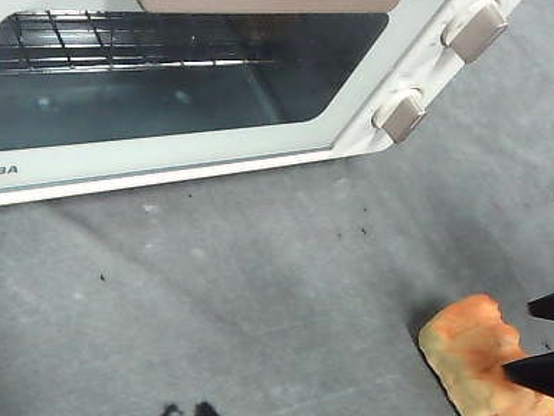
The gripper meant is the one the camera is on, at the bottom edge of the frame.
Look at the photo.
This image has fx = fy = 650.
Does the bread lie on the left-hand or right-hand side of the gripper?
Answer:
right
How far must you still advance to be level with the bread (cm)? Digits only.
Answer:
24.7
